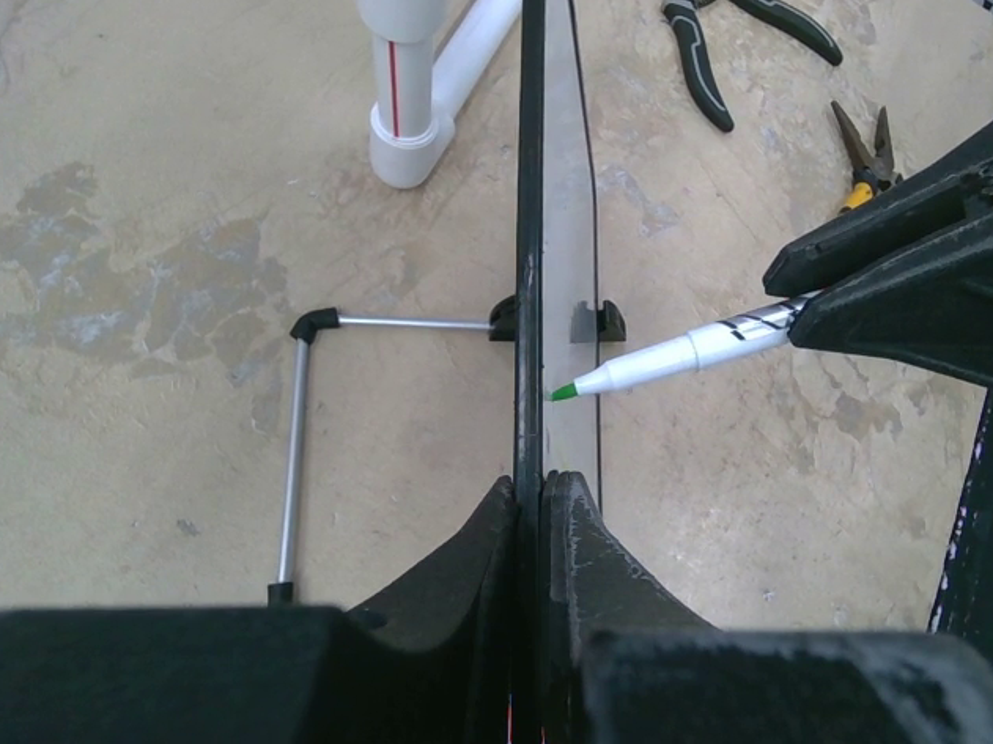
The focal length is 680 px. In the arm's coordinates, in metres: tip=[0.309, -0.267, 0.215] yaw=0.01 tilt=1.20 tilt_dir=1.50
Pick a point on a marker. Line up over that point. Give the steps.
Marker: at (743, 335)
Spot straight below the gripper: (479, 557)
Gap right in the image ≈ 0.044 m
Gap up in the image ≈ 0.034 m
Image right, in the arm's axes = (cos(yaw), sin(yaw)) = (cos(0.01), sin(0.01)) = (1.000, 0.010)
Image up, in the arm's axes = (-sin(yaw), cos(yaw)) = (-0.010, 1.000)
Move = gap right · image right + gap up · image up = 0.044 · (1.000, 0.010) + 0.034 · (-0.010, 1.000) = (0.044, 0.034) m
New position = tip + move = (0.309, -0.267) + (0.044, 0.034) = (0.353, -0.233) m
Length of the move = √(0.044² + 0.034²) = 0.056 m
Lined up to begin with (within 0.02 m)? 0.056 ≥ 0.02, so no
